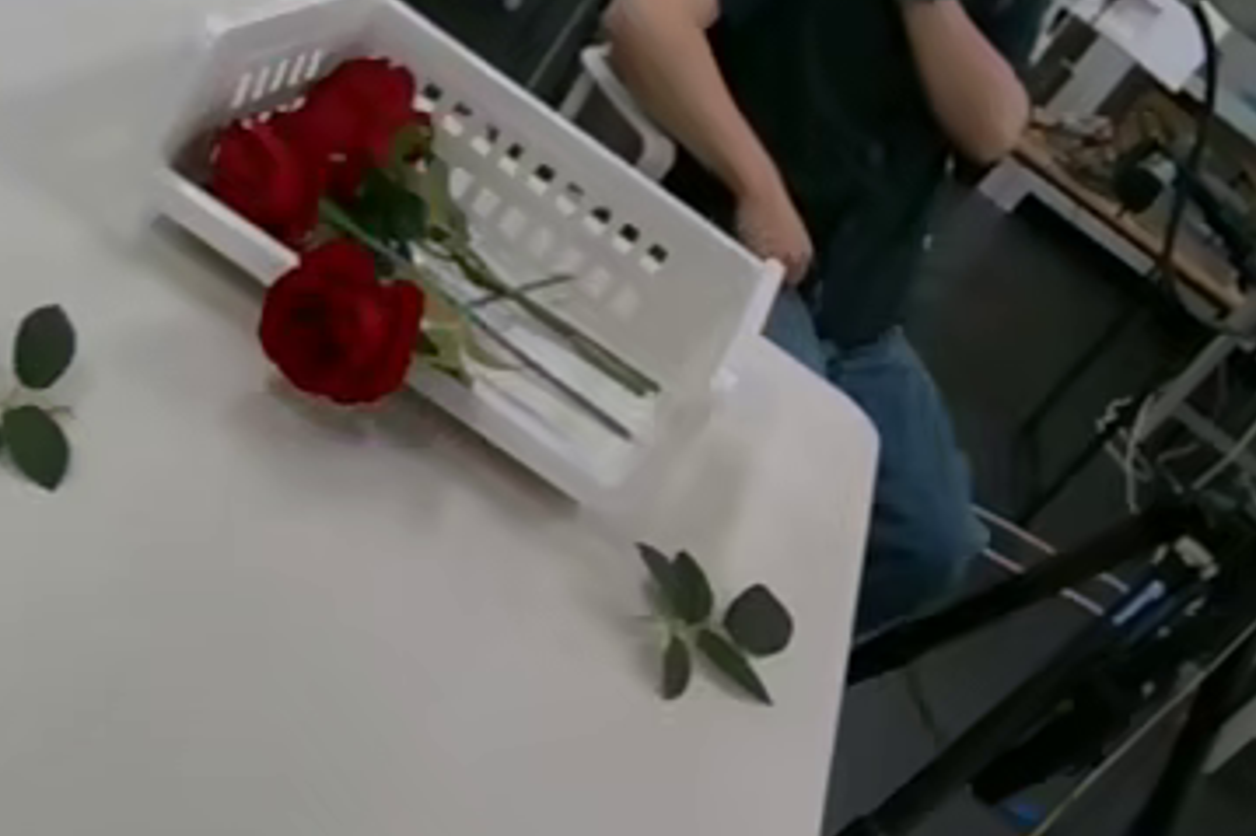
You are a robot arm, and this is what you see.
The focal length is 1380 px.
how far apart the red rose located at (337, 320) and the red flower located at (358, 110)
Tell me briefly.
approx 0.220 meters

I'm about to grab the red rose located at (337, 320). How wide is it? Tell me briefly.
Roughly 0.084 meters.

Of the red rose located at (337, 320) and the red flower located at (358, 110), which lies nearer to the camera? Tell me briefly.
The red rose is the nearer one.

